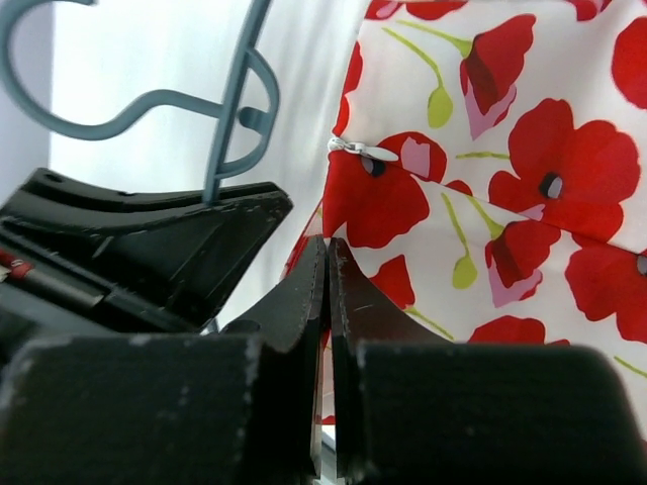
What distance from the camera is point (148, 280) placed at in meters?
0.19

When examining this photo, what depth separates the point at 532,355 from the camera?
0.04 meters

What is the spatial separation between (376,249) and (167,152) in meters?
0.25

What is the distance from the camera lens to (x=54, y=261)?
6.65 inches

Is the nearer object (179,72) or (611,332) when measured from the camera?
(611,332)

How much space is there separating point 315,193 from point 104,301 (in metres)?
0.15

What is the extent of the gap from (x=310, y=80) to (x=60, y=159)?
0.41 metres

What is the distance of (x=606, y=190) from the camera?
179 mm

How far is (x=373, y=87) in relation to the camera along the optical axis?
8.98 inches

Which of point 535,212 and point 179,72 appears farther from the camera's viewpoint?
point 179,72

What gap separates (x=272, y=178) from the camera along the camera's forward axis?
12.03 inches

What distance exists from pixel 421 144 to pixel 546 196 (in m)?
0.07

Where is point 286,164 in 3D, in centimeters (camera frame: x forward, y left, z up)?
(29.8, 3.6, 5.0)

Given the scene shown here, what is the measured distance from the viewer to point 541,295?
0.20 meters

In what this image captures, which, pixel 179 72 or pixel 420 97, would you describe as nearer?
pixel 420 97

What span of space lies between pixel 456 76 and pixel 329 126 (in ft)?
0.31

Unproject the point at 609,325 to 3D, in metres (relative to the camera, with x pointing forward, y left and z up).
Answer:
(0.179, -0.125, -0.044)

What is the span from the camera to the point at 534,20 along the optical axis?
0.18 m

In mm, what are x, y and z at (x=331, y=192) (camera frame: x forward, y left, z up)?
(229, 2, 22)

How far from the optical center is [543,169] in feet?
0.64
